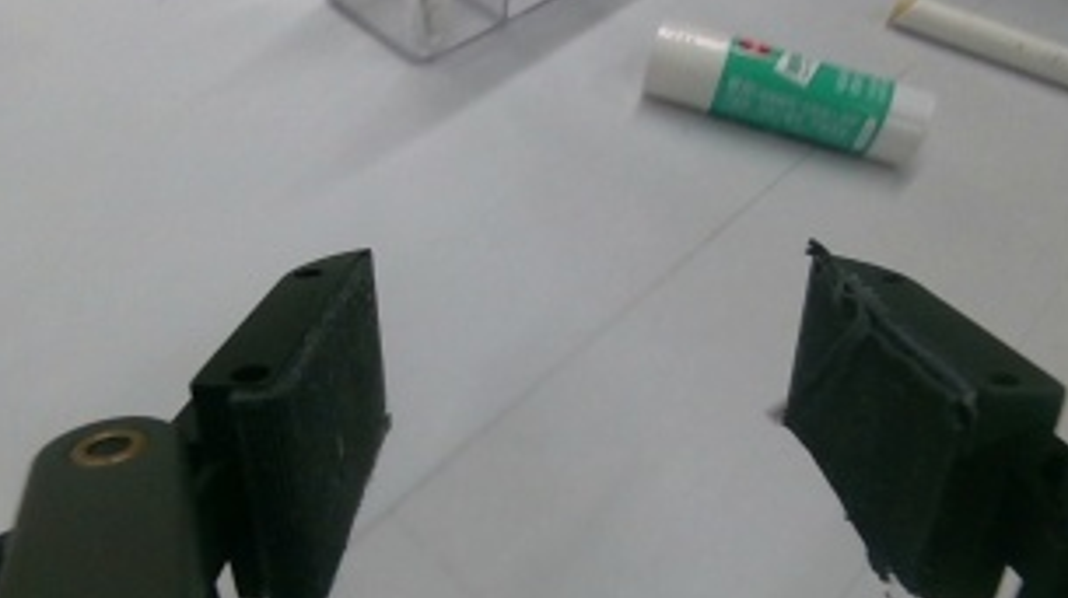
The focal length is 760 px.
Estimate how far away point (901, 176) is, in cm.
26.6
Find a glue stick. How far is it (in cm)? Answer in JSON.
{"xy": [758, 85], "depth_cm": 25.5}
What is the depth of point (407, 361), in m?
0.208
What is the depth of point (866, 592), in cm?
18.5
